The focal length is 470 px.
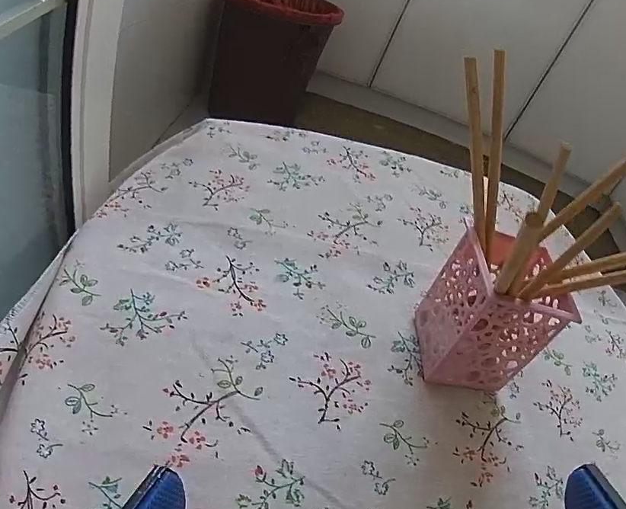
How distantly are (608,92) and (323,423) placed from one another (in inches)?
49.14

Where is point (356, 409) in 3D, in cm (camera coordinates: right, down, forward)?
(2.8, 10.1, 29.6)

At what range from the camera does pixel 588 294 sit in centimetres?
48.5

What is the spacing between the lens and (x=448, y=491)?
0.872 ft

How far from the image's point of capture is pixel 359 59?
1151 mm

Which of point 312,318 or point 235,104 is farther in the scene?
point 235,104

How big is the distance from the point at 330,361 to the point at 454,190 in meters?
0.29

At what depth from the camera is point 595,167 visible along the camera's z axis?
122.6 cm

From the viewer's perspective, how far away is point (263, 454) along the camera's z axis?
0.26 m

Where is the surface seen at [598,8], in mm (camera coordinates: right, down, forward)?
(674, -669, 915)

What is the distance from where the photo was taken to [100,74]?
1.055 feet

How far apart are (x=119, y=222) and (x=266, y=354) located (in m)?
0.17

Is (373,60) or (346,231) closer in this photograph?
(346,231)

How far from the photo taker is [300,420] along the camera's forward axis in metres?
0.28

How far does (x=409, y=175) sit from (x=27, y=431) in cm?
44.1

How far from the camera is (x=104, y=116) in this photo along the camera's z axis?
364mm

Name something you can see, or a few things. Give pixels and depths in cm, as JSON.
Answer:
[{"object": "floral-clothed desk", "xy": [225, 331], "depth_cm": 31.3}, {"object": "pink perforated plastic holder", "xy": [495, 322], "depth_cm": 28.0}]

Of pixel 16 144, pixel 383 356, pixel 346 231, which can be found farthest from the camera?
pixel 346 231
